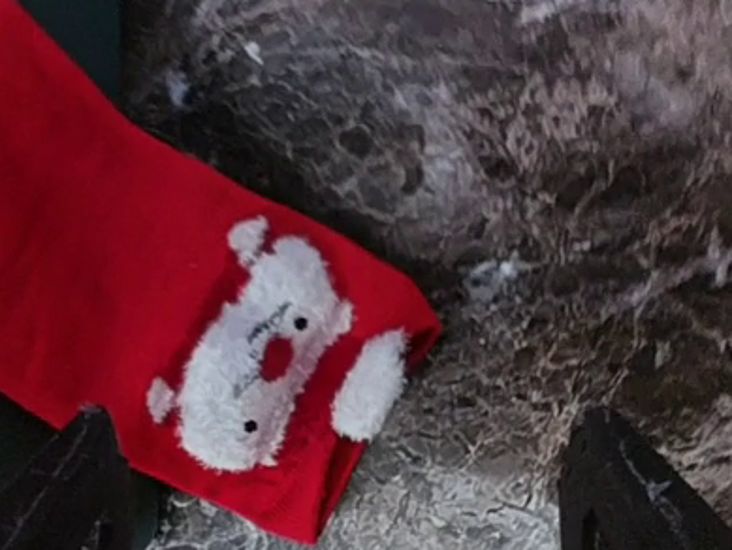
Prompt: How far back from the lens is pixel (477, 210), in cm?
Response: It's about 16.3 cm away.

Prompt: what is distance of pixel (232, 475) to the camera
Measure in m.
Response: Close to 0.164 m.

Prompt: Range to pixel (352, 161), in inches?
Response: Maybe 6.9 in.

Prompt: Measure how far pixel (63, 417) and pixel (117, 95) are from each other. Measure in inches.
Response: approx 4.5 in

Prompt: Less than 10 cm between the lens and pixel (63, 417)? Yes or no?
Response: No

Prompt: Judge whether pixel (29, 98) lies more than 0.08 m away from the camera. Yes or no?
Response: Yes

